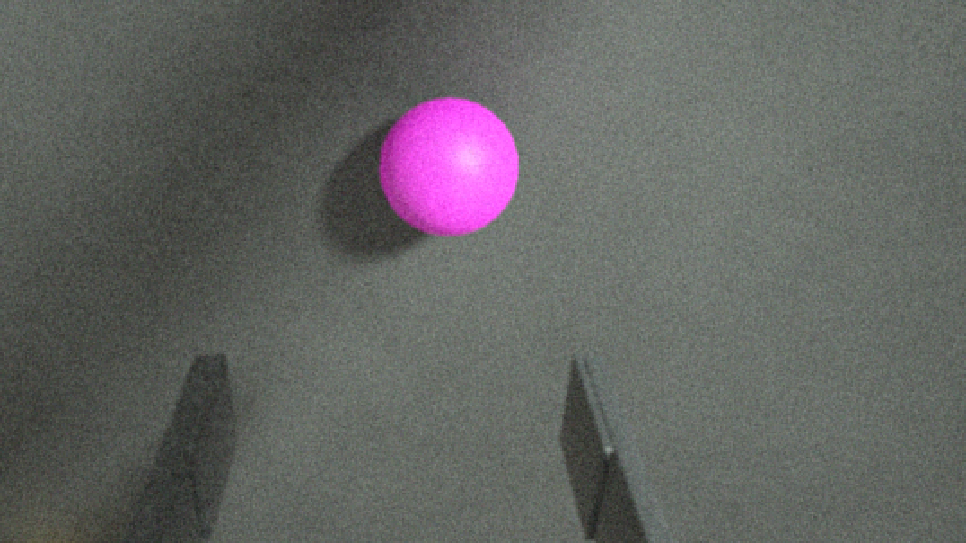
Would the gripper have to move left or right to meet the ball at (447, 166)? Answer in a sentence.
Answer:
The lateral correction needed for the ball at (447, 166) is to the right.
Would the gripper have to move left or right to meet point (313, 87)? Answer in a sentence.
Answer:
The lateral correction needed for point (313, 87) is to the left.
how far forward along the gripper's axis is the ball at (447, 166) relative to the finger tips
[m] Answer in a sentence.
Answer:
To be level with the ball at (447, 166), the gripper must still advance 0.080 metres.
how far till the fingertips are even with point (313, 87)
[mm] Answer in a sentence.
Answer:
Depth-wise, along the approach, point (313, 87) lies in front of the fingers by 121 millimetres.
